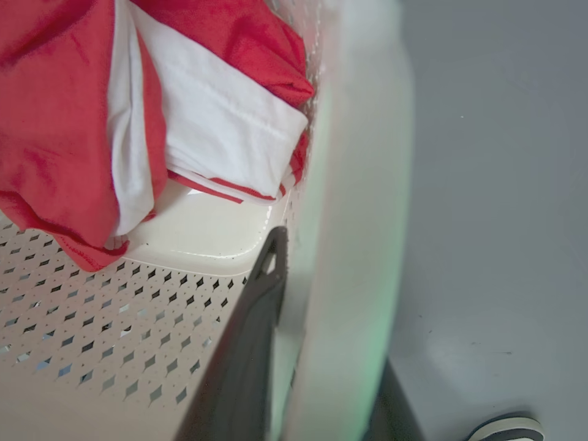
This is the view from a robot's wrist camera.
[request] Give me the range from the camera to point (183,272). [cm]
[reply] 24.0
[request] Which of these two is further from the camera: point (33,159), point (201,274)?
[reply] point (201,274)
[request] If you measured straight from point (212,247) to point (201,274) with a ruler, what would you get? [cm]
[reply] 2.3
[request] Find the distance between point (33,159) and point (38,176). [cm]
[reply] 1.1
